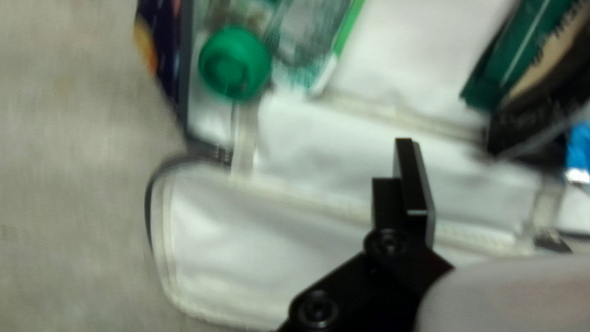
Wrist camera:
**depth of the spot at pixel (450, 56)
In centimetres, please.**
23.7 cm

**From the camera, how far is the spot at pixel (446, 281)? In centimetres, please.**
7.8 cm

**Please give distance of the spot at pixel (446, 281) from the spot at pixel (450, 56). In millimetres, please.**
184 mm

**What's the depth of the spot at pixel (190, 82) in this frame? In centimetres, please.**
22.3 cm

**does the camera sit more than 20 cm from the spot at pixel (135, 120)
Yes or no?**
Yes

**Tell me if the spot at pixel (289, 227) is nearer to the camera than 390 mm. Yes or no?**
Yes

